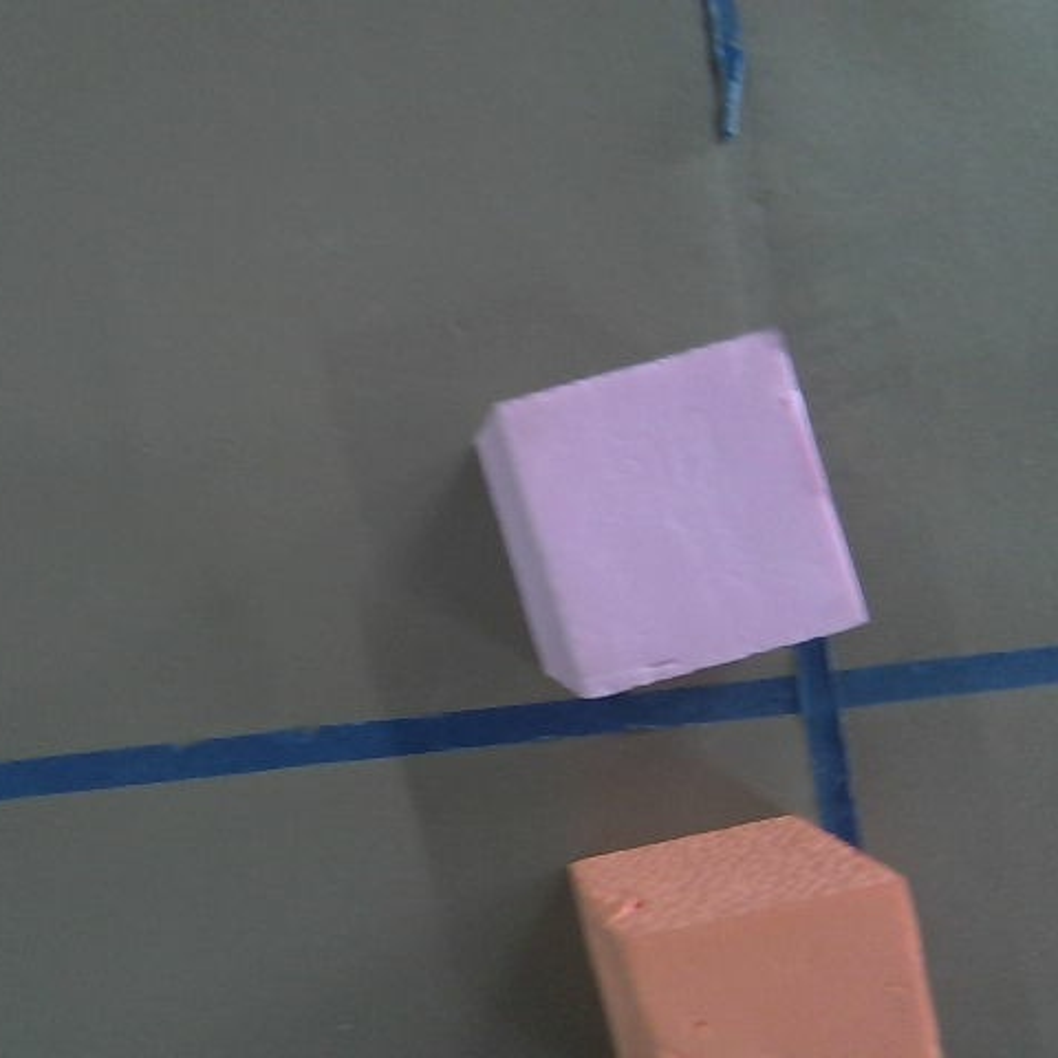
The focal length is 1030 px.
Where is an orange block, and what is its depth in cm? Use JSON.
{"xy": [752, 937], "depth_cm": 20.2}
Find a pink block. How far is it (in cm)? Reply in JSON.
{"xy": [668, 538], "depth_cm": 20.5}
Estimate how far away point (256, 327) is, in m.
0.266
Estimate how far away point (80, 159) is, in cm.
26.7
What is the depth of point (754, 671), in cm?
26.1
